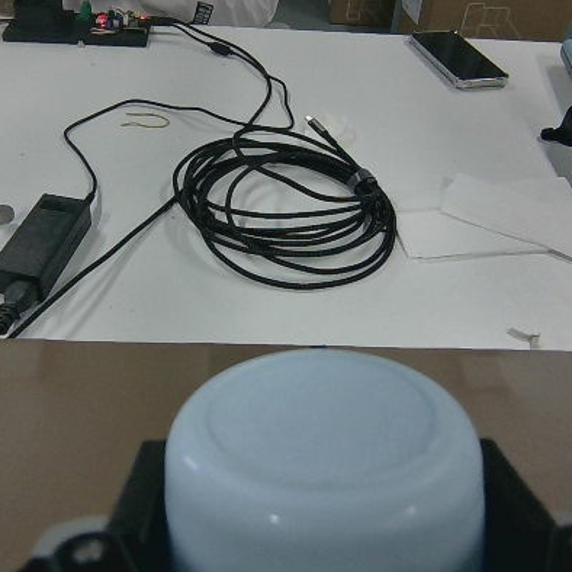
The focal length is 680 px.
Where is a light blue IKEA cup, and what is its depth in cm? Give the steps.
Pixel: (318, 462)
Endpoints: (166, 463), (481, 463)
Span in the image = 481 - 166 = 315 px
True span ≈ 5.6 cm
Depth = focal length · true span / span in the image = 680 · 5.6 / 315 = 12.1 cm
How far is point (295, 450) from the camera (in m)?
0.115
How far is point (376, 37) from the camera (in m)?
1.020
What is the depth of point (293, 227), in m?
0.654
